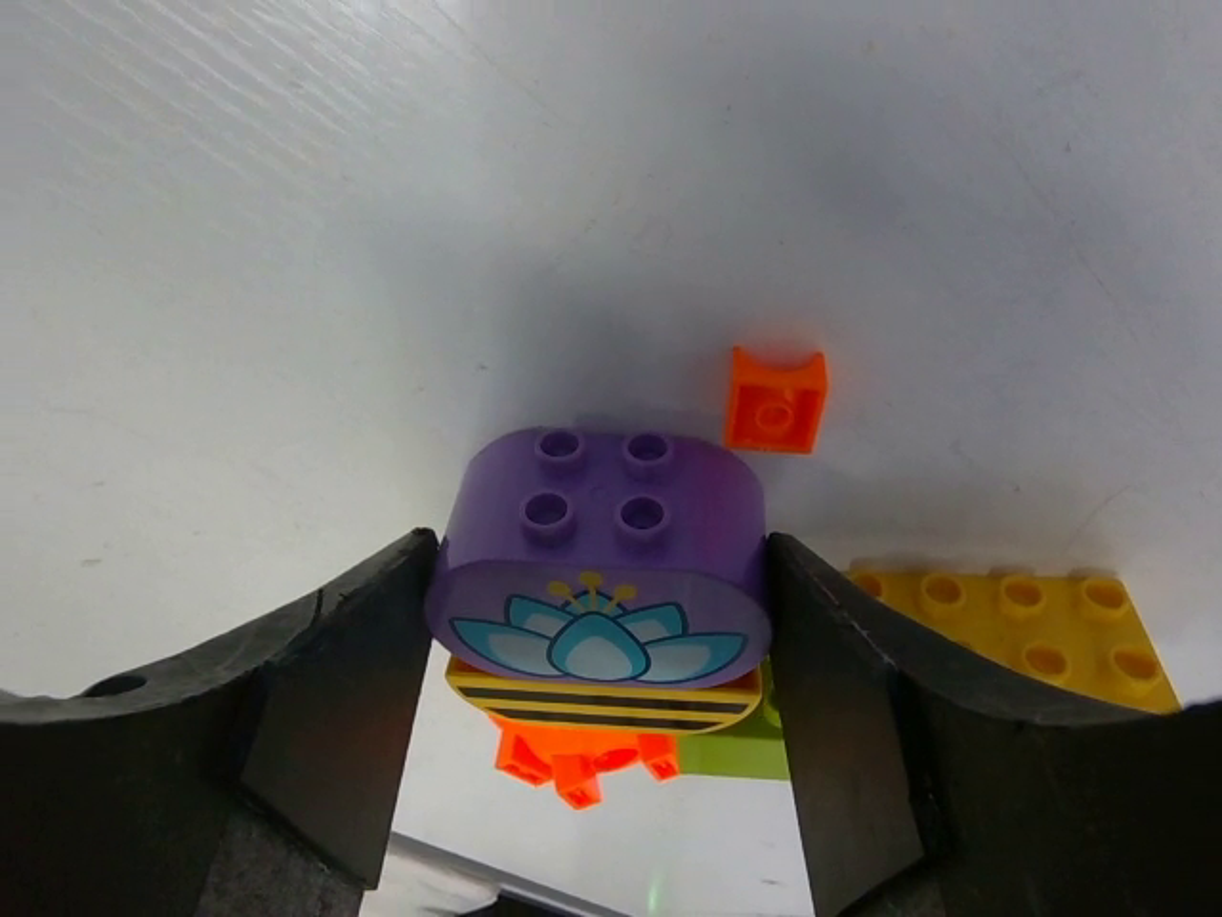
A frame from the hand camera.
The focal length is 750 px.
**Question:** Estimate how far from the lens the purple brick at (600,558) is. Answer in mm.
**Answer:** I'd say 122 millimeters.

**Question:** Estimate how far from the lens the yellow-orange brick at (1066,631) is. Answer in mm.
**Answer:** I'd say 152 millimeters.

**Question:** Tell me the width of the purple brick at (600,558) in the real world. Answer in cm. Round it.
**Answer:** I'd estimate 6 centimeters.

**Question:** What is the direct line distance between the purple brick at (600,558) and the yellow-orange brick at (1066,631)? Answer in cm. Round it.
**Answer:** Close to 10 centimeters.

